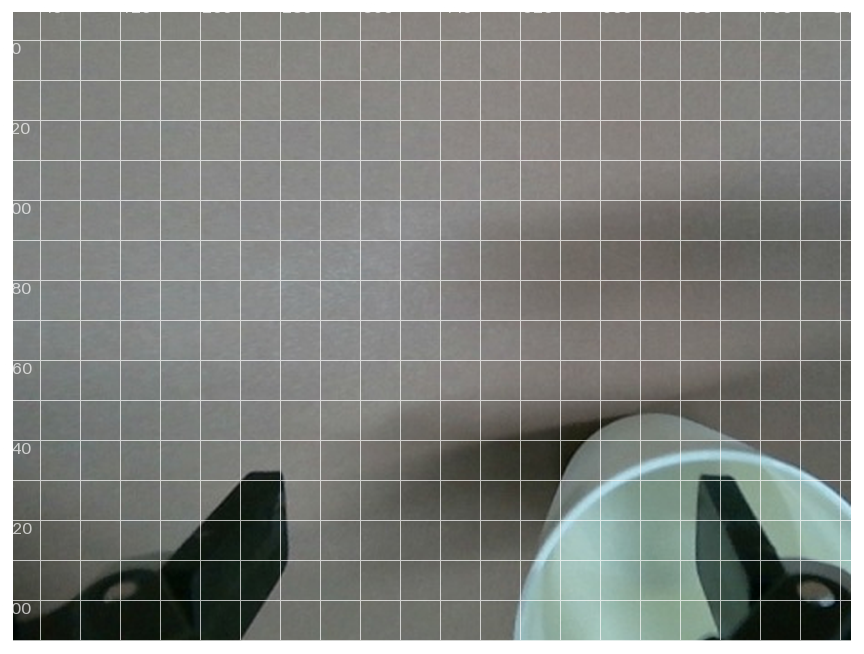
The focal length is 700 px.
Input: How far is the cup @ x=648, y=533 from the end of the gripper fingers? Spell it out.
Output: Seven centimetres.
